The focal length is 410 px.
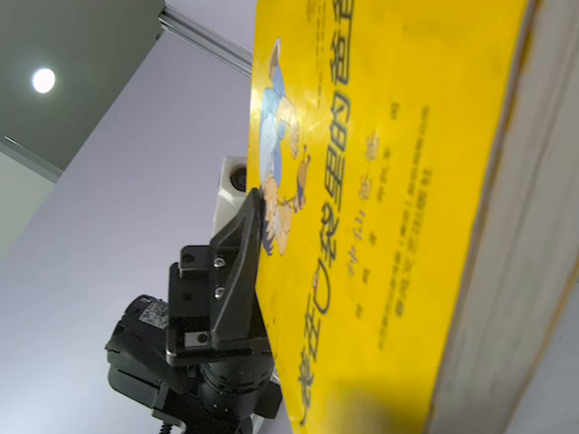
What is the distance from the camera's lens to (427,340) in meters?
0.067

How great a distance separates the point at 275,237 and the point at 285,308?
0.034 meters

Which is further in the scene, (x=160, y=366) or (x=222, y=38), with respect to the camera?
(x=222, y=38)

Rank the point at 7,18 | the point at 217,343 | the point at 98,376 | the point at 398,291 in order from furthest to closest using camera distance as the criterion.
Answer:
1. the point at 7,18
2. the point at 98,376
3. the point at 217,343
4. the point at 398,291

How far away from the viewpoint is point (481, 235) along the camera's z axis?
5.8 cm

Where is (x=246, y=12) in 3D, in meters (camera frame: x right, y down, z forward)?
(-0.072, -0.344, 0.762)

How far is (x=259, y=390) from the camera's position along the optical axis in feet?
1.008

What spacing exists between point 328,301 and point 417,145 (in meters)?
0.054

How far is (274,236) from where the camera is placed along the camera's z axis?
18.1cm

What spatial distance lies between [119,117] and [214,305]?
2.407 ft

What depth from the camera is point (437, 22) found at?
6.8 cm

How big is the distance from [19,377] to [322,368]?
0.832m

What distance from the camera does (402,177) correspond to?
78mm

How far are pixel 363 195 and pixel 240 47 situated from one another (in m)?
0.856

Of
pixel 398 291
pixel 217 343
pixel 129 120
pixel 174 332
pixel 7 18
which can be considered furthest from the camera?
pixel 7 18

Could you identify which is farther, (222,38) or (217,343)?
(222,38)

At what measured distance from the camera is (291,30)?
0.539ft

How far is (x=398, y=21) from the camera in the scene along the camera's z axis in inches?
3.26

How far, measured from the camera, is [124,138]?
0.864m

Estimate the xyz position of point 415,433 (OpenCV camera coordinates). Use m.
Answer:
(0.022, 0.035, 0.068)

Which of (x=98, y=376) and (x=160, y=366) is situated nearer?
(x=160, y=366)

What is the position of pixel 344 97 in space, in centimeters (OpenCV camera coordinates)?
(1.5, -3.0, 11.0)

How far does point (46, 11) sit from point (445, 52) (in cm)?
229.9
